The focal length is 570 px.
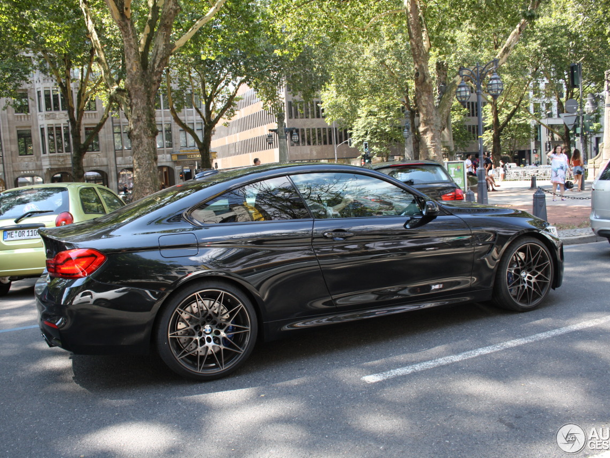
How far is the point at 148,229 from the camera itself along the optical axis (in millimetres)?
4041

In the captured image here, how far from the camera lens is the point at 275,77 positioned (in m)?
30.9

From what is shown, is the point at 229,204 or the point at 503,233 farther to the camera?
the point at 503,233

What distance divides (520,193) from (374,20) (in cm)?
1024

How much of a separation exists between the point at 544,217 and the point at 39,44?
19970 mm

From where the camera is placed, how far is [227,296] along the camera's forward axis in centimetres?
411

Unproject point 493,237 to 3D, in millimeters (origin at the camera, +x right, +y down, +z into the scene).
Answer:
(1717, 74, 5235)

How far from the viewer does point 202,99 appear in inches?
1372

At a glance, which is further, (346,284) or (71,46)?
(71,46)

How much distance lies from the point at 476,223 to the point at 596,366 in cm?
162

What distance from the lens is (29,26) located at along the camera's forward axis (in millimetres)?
21270

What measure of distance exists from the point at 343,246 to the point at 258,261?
0.72 meters

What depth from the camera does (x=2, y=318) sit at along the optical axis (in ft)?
21.7

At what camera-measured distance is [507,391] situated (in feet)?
12.0

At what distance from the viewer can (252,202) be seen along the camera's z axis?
4429 mm

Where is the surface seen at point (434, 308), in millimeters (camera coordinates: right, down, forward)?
(1114, 685, 4935)

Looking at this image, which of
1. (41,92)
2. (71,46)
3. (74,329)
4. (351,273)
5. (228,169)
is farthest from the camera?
(41,92)

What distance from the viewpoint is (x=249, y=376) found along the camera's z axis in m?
4.16

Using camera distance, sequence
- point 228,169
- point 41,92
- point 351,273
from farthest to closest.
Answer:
point 41,92 → point 228,169 → point 351,273

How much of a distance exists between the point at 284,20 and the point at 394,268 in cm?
1798

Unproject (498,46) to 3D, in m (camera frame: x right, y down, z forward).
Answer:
(12.02, -11.33, 35.74)

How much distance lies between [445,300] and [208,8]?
20.2 metres

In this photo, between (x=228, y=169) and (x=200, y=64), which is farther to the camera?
(x=200, y=64)
